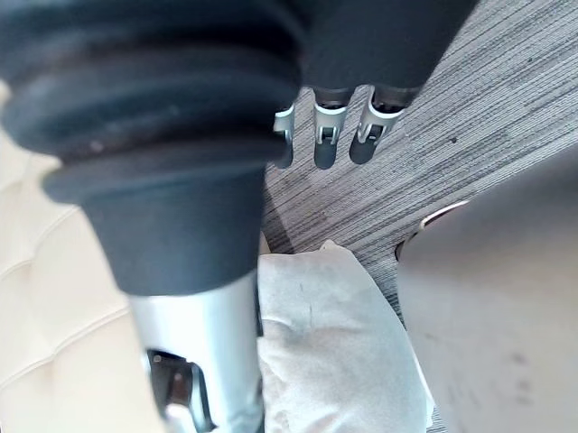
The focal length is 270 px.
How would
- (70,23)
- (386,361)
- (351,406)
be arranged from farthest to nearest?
(386,361)
(351,406)
(70,23)

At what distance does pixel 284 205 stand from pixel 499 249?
0.648m

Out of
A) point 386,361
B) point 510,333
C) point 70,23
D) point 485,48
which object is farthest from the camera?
point 485,48

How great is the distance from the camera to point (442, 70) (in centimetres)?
59.6

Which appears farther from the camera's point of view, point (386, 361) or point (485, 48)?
point (485, 48)

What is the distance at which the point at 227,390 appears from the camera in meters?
0.066

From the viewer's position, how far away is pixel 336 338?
323mm

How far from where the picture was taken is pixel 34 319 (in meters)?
0.485

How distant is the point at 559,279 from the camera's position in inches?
2.59

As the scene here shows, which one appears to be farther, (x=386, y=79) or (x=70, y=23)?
(x=386, y=79)

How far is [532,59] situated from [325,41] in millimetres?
726

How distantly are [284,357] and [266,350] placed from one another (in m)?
0.021

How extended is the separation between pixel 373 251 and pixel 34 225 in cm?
69.9

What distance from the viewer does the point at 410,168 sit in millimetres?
597

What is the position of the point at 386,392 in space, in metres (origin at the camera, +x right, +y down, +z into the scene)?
(0.123, 0.197, 0.320)

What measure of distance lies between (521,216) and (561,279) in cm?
2.2

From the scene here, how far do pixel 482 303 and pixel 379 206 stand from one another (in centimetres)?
56.0

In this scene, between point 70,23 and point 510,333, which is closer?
point 70,23

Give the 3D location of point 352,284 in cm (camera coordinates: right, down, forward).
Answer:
(10.5, 8.6, 40.2)

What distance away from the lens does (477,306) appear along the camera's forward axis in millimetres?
84

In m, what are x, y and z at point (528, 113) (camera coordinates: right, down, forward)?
(0.478, -0.219, 0.516)

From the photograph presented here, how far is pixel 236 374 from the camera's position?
0.067 meters

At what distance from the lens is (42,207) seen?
52.4cm
